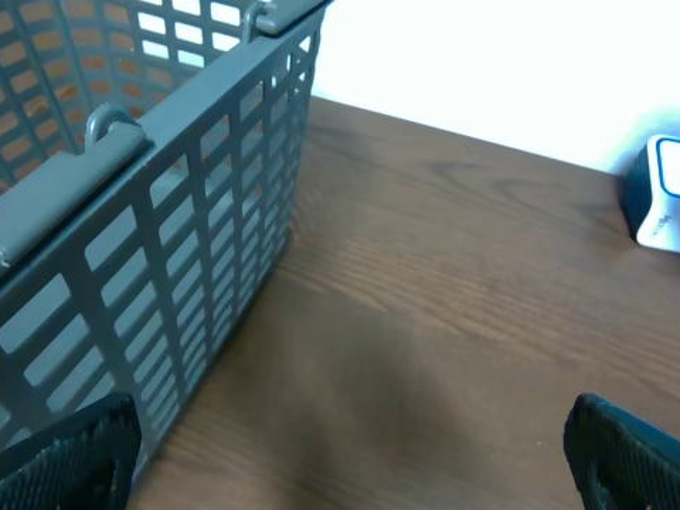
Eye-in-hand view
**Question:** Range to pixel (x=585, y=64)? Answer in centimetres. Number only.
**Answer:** 54.7

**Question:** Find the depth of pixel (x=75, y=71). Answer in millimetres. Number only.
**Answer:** 427

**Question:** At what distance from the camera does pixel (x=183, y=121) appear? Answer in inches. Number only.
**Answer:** 6.2

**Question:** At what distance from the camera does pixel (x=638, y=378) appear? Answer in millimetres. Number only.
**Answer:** 414

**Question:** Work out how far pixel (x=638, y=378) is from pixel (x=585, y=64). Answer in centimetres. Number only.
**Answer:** 37.0

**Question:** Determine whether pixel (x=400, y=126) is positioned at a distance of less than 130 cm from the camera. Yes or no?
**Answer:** yes

